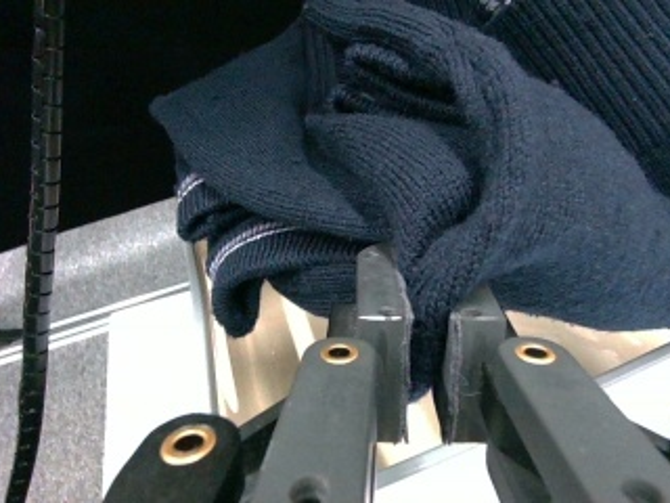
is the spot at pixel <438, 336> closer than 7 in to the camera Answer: Yes
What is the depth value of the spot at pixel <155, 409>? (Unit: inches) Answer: 10.2 in
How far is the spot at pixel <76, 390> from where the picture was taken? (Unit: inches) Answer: 41.2 in
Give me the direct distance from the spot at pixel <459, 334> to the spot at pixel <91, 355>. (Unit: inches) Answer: 47.8 in
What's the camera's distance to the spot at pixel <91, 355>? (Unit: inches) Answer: 43.8 in
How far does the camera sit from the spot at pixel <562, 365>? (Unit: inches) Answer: 2.7 in
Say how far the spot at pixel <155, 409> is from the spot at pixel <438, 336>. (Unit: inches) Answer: 8.7 in
